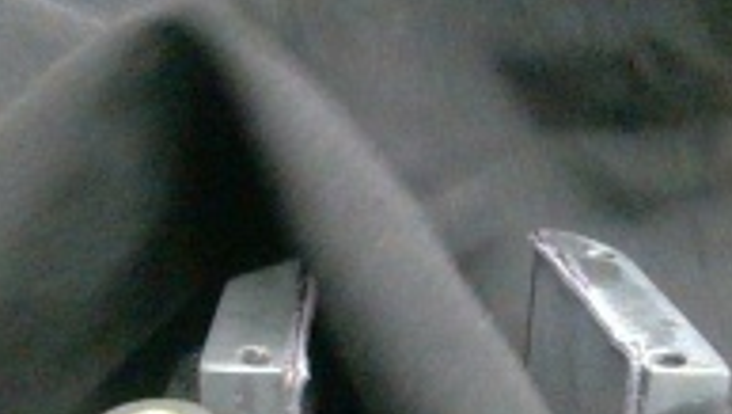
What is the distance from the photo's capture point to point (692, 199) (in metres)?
0.176

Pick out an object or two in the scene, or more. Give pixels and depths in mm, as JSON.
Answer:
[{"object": "trousers", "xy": [369, 237], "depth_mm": 89}]

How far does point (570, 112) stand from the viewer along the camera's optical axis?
0.569 ft

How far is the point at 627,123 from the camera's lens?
174 mm

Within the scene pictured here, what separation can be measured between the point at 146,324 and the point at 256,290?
33mm

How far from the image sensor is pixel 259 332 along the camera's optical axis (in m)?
0.084

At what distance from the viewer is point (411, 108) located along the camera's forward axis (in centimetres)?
16.6

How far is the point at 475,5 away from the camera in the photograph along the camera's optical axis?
0.560 ft

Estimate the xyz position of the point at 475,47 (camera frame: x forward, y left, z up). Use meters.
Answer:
(0.171, -0.022, 0.032)

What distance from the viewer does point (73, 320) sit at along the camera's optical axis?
110mm

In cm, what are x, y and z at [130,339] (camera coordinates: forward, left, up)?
(11.7, 3.4, -1.9)

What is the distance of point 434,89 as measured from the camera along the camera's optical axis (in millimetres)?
168
